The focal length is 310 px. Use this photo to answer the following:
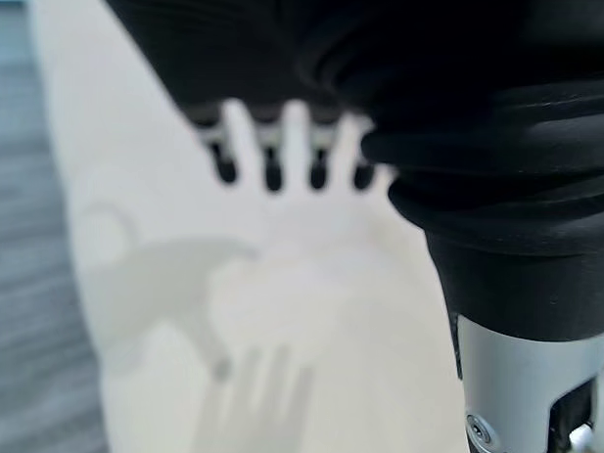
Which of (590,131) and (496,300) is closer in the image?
(590,131)

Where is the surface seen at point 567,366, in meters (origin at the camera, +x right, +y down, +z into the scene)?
(0.075, 0.040, 0.084)

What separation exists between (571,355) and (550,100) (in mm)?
75

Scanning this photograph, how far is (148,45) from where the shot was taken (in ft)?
0.279

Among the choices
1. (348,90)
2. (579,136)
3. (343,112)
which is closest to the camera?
(579,136)

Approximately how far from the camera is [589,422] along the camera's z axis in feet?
0.339

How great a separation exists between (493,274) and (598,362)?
5.5 cm

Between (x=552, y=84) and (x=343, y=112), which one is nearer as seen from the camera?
(x=552, y=84)

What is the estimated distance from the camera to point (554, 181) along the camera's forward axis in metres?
0.063

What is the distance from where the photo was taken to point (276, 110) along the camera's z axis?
0.425 ft

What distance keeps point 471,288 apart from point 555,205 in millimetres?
31

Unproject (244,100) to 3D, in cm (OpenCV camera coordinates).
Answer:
(-2.0, -4.4, 11.0)

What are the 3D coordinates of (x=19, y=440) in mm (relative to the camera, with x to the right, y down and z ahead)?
(-426, 323, 442)

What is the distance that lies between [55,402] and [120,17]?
0.633 meters

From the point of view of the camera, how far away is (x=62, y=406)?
48.2cm

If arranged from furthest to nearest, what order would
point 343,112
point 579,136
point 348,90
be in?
1. point 343,112
2. point 348,90
3. point 579,136

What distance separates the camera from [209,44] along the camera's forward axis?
0.269 ft

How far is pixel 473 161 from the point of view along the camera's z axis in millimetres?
63

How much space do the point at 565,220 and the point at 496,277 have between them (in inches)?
0.86

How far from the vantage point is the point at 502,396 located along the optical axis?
94 mm

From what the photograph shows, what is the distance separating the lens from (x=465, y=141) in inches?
2.44

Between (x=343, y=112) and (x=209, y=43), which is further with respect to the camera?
(x=343, y=112)

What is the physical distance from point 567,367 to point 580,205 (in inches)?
2.02
